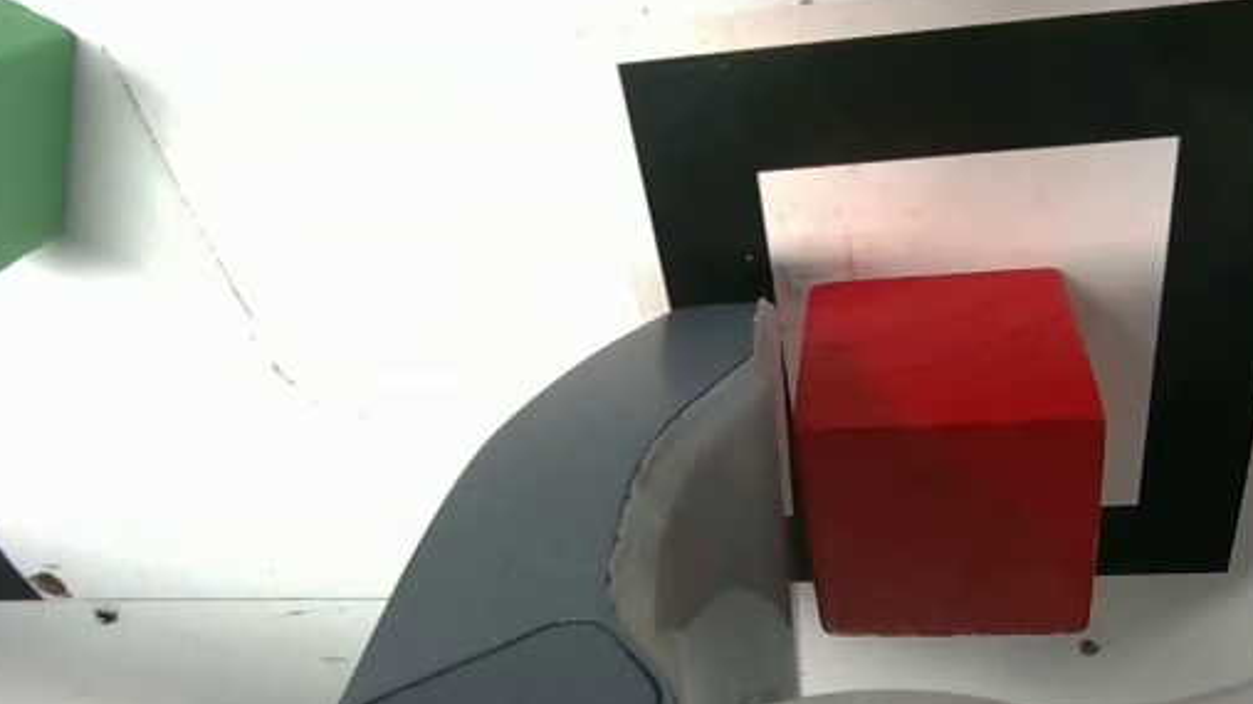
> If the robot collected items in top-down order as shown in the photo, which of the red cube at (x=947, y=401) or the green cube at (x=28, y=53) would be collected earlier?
the green cube
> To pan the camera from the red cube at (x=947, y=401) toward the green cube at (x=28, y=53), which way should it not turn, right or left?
right
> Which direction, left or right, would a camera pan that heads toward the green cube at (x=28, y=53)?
left
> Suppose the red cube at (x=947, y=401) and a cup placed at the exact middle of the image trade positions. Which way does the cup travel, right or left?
right
